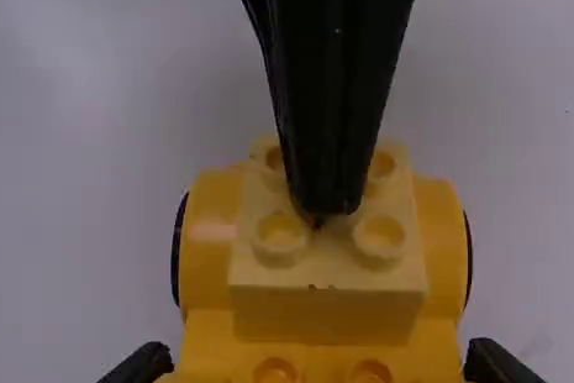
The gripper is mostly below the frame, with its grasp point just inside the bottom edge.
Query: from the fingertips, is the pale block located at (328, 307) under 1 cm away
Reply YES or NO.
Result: NO
